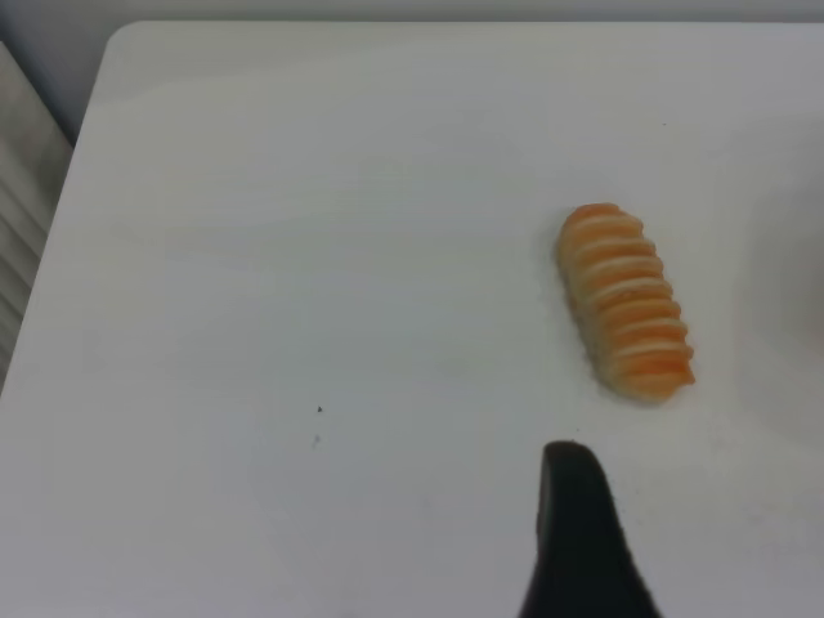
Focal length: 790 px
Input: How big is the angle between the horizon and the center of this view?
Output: 61 deg
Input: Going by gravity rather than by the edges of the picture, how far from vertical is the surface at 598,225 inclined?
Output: 82 deg
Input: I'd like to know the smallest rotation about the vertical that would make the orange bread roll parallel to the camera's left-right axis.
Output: 78 deg
